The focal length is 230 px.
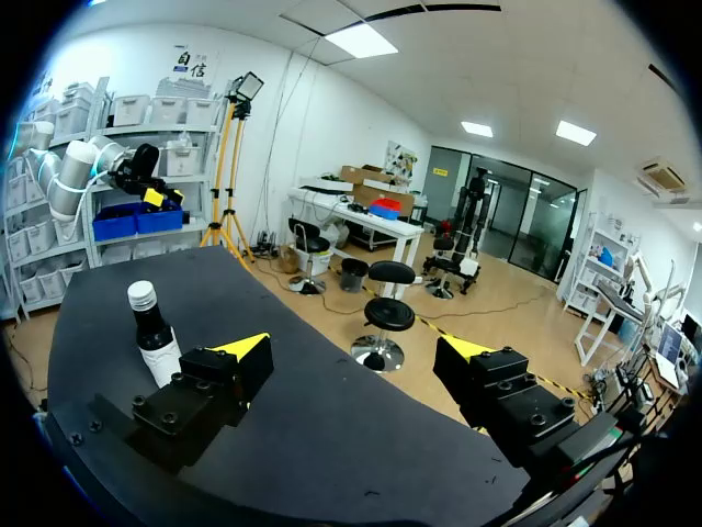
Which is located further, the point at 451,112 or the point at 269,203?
the point at 451,112

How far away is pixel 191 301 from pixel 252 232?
2142mm

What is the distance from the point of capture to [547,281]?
11.385 ft

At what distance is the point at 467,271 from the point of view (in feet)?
8.177

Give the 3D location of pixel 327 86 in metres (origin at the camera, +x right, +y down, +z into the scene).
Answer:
(-0.372, -2.194, 2.248)

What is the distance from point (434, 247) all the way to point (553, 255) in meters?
3.123

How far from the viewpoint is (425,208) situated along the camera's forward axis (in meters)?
3.789

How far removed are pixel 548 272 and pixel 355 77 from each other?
4.799m

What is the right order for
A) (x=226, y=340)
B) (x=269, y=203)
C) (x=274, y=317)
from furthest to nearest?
(x=269, y=203)
(x=274, y=317)
(x=226, y=340)

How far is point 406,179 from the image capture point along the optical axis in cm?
420.5

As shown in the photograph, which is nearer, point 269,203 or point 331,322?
point 331,322

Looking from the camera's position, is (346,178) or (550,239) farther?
(550,239)

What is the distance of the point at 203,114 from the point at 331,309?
6.205ft

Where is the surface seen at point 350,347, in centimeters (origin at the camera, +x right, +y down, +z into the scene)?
(-4.6, 55.8, 145.4)

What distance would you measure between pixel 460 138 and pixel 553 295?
11.578 feet

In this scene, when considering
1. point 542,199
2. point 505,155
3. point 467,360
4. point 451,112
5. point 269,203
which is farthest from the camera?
point 505,155

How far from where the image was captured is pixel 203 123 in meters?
1.237

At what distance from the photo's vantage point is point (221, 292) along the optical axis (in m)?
0.545

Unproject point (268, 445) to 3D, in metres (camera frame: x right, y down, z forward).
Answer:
(-0.124, 0.254, 0.230)

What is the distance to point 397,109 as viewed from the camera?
10.829 ft

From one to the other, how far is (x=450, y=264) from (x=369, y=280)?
940 mm

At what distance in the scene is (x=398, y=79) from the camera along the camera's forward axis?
2.243m

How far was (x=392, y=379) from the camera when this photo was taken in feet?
4.136
